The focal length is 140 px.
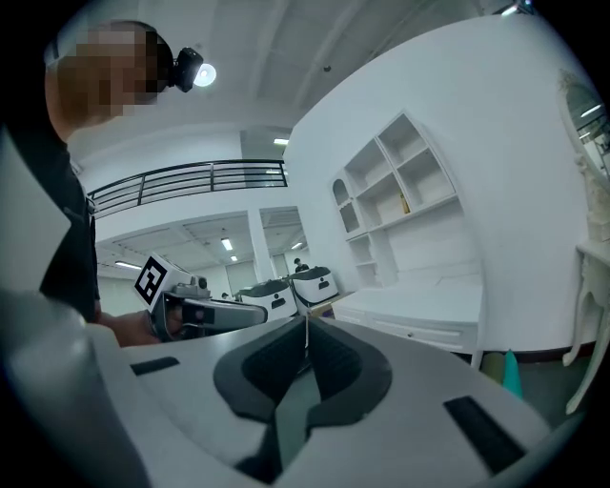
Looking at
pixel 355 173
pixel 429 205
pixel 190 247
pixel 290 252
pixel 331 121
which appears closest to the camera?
pixel 429 205

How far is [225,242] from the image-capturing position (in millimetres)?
3638

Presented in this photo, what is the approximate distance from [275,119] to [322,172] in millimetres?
2875

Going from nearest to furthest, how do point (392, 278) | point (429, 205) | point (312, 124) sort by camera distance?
point (429, 205) → point (392, 278) → point (312, 124)

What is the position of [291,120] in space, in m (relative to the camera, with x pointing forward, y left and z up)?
(3.323, 0.418, 3.480)

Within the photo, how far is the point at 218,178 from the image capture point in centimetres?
264.9

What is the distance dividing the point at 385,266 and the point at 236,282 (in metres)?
4.971

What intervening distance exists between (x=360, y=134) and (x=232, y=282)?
5374mm

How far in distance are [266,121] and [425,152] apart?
13.748ft

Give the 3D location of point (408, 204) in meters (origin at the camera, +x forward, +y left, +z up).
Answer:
(0.813, -0.675, 0.257)

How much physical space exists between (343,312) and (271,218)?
296.9cm

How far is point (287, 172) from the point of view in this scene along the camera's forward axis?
3131 millimetres

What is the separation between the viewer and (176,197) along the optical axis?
2027 mm

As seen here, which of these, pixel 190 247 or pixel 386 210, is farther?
pixel 190 247

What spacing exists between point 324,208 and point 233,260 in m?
4.108

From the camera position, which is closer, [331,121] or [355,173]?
[355,173]

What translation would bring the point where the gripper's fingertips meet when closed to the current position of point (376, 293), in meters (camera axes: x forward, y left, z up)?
(0.969, -0.590, -0.356)

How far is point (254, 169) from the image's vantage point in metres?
3.015

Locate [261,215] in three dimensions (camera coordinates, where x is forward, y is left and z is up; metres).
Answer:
(3.141, 1.005, 0.624)

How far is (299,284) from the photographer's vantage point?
72.19 inches

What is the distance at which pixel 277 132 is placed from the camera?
3590 millimetres

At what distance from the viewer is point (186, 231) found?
112.69 inches

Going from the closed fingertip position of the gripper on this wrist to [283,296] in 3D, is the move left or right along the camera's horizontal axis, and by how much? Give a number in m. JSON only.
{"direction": "left", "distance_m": 0.235}

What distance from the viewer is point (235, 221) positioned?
3.310 m

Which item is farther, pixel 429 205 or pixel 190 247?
pixel 190 247

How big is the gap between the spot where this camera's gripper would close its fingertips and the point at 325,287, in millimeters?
1816

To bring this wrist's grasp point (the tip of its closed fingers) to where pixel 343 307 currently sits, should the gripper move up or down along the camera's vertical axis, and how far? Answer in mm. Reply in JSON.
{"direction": "down", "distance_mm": 441}
